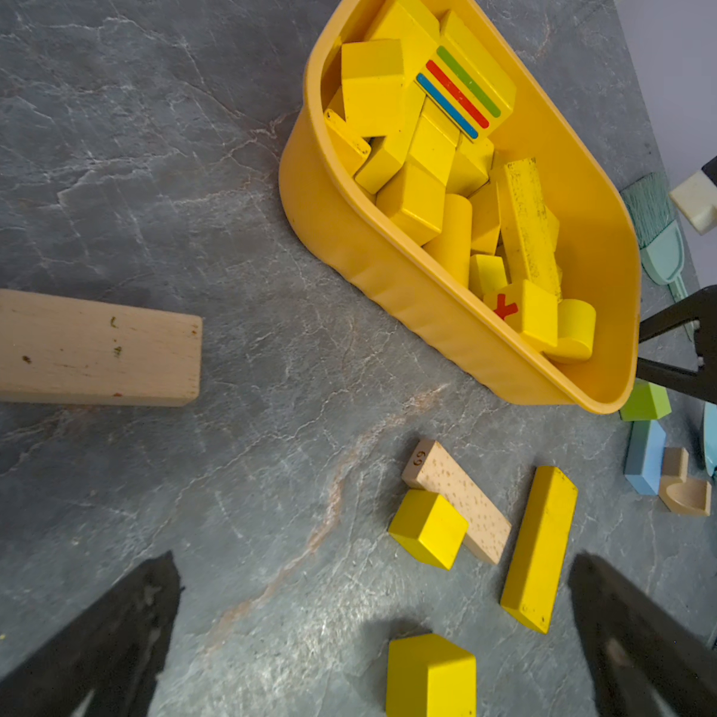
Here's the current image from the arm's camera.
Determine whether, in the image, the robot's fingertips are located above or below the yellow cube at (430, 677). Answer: above
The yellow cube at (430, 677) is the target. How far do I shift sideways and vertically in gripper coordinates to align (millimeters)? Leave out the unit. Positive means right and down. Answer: +30, +109
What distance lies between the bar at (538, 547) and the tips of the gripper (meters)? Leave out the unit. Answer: 0.197
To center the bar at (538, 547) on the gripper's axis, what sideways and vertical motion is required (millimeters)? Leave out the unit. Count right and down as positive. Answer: +109, +124
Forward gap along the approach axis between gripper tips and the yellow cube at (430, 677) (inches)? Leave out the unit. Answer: 1.4
